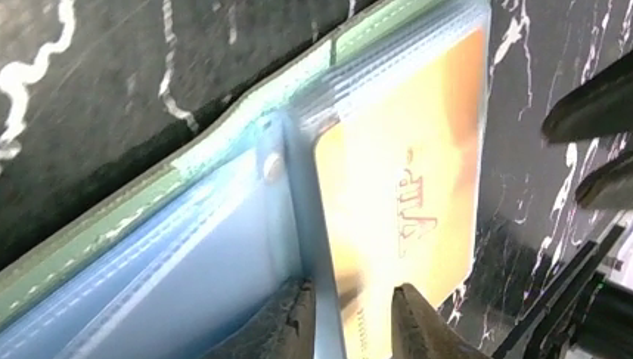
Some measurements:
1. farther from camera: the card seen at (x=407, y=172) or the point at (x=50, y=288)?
The card seen at (x=407, y=172)
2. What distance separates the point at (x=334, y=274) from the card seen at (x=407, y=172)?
Approximately 0.030 meters
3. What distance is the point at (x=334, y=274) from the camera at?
Approximately 0.139 meters
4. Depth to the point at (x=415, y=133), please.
Approximately 0.144 meters
